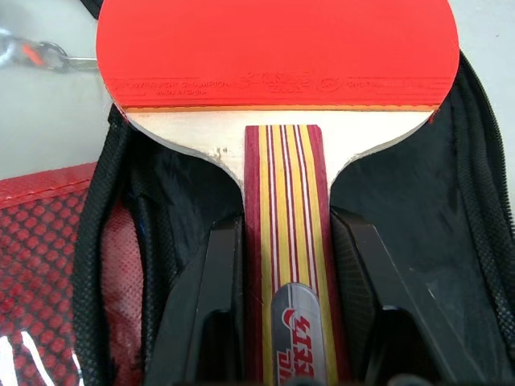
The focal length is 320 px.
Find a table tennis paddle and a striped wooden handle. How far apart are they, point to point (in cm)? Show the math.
Table tennis paddle: pixel (279, 92), depth ≈ 11.2 cm
Striped wooden handle: pixel (294, 321), depth ≈ 7.2 cm
Offset in the image plane ≈ 6.5 cm
Depth offset = 11.2 - 7.2 = 4.0 cm
Distance = √(offset in the image plane² + depth offset²) = √(6.5² + 4.0²) = 7.6 cm
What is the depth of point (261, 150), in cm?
9.9
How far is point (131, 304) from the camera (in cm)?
9.9
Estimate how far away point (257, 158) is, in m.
0.098
